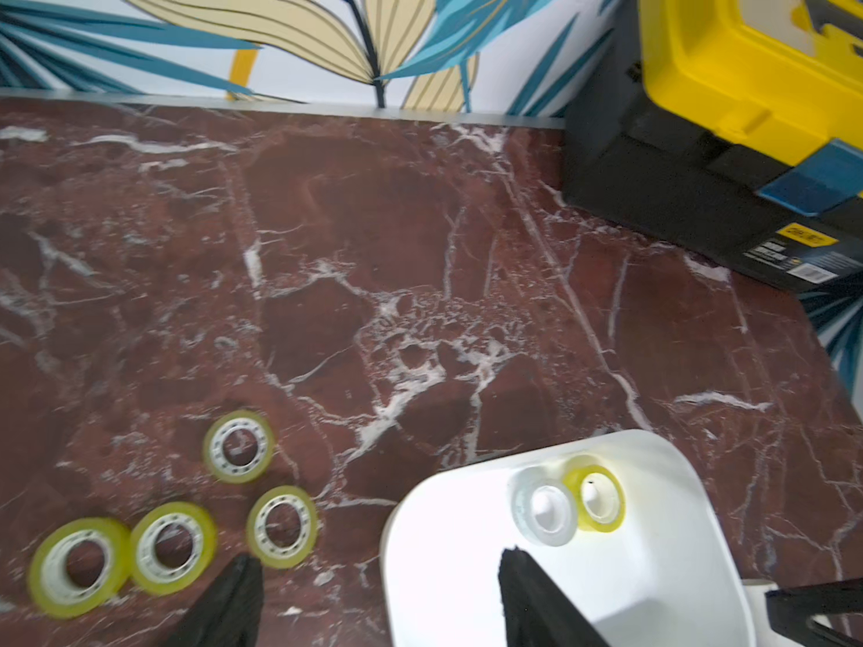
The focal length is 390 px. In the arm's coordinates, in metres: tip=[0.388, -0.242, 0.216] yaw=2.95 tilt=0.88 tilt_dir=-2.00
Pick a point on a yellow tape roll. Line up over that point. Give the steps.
Yellow tape roll: at (278, 557)
Going straight down, the gripper lands at: (306, 532)
Gap right in the image ≈ -0.017 m
Gap up in the image ≈ -0.013 m
Image right, in the arm's axes = (cos(yaw), sin(yaw)) = (cos(2.95), sin(2.95)) = (-0.982, 0.190)
Image up, in the arm's axes = (-sin(yaw), cos(yaw)) = (-0.190, -0.982)
Move = gap right * image right + gap up * image up = -0.017 * (-0.982, 0.190) + (-0.013) * (-0.190, -0.982) = (0.019, 0.010) m
New position = tip + move = (0.388, -0.242) + (0.019, 0.010) = (0.407, -0.232) m
Distance to move = sqrt(0.019^2 + 0.010^2) = 0.021 m
Lined up before the move (within 0.02 m)? 0.021 >= 0.02, so no
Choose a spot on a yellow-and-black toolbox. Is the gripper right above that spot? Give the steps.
Yellow-and-black toolbox: at (754, 114)
Going straight down, the gripper lands at: (306, 532)
Gap right in the image ≈ 0.315 m
Gap up in the image ≈ 0.281 m
Image right, in the arm's axes = (cos(yaw), sin(yaw)) = (cos(2.95), sin(2.95)) = (-0.982, 0.190)
Image up, in the arm's axes = (-sin(yaw), cos(yaw)) = (-0.190, -0.982)
Move = gap right * image right + gap up * image up = 0.315 * (-0.982, 0.190) + 0.281 * (-0.190, -0.982) = (-0.363, -0.216) m
New position = tip + move = (0.388, -0.242) + (-0.363, -0.216) = (0.025, -0.458) m
Distance to move = sqrt((-0.363)^2 + (-0.216)^2) = 0.422 m
Lined up (within 0.02 m)? 0.422 >= 0.02, so no
